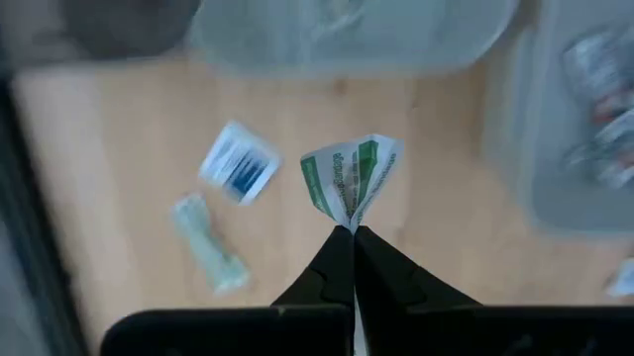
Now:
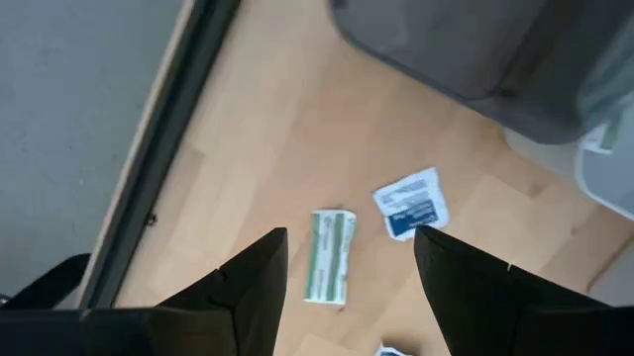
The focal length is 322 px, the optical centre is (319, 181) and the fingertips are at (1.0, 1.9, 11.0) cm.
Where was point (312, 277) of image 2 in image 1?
[206, 271]
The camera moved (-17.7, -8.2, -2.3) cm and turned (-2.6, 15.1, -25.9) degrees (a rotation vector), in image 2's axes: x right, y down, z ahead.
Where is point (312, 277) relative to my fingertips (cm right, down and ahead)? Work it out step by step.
Same point in image 1: (206, 271)
Lens distortion: small
Without the rotation = (206, 271) rotated by (2.6, -15.1, 25.9) degrees = (72, 181)
Parallax in x = 72 − 312 = -240 px
Pixels from centre = 72 − 319 = -247 px
Depth = (focal length × move right − pixels from centre × move ahead) ÷ parallax = (322 × (-17.7) − (-247) × (-2.3)) ÷ (-240) = (-5699.4 − 568.1) ÷ (-240) = -6267.5 ÷ (-240) = 26.1 cm
Right of the camera = (x − centre x) × depth ÷ focal length = (312 − 319) × 26.1 ÷ 322 = -0.6 cm
Down from the camera = (y − centre y) × depth ÷ focal length = (277 − 181) × 26.1 ÷ 322 = 7.8 cm
Offset = (right, down, depth) − fingertips = (-0.6, 7.8, 26.1) − (1.0, 1.9, 11.0) = (-1.6, 5.9, 15.1) cm
Would the fingertips close on that exact spot? no
